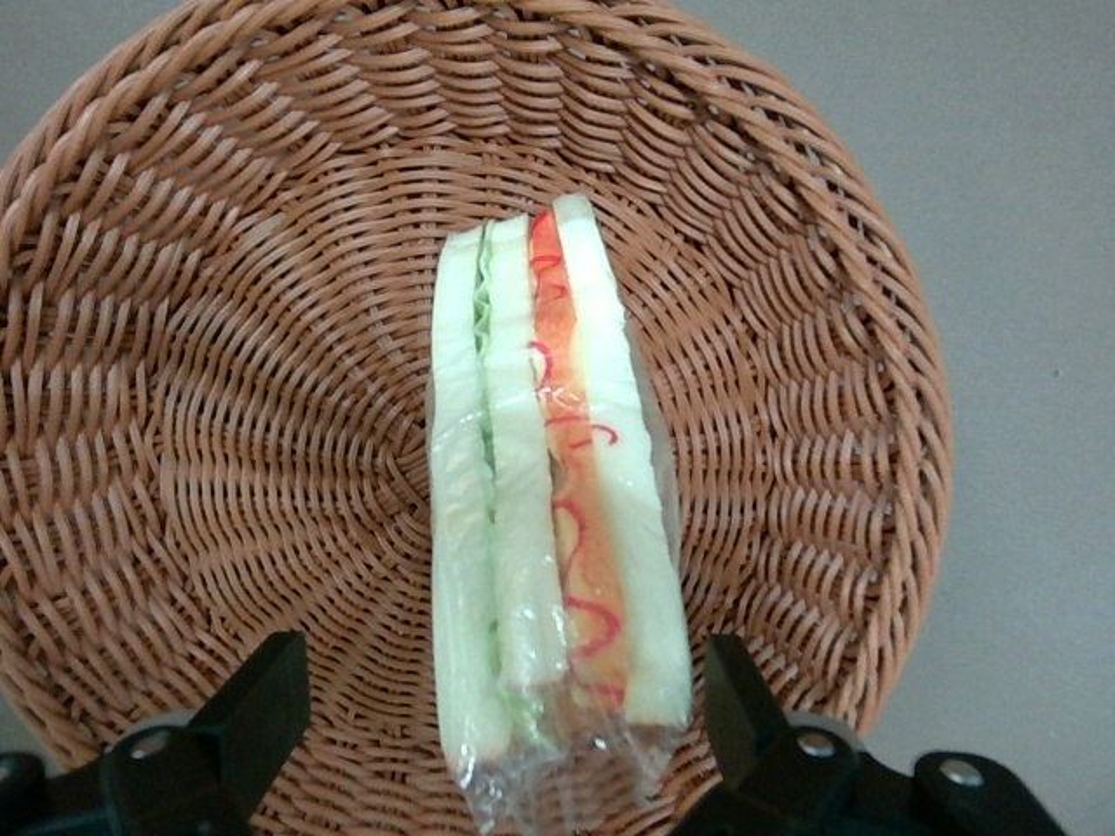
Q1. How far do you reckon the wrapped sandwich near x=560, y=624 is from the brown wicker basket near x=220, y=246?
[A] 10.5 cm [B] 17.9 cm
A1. B

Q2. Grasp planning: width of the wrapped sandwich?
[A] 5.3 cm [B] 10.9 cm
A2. A

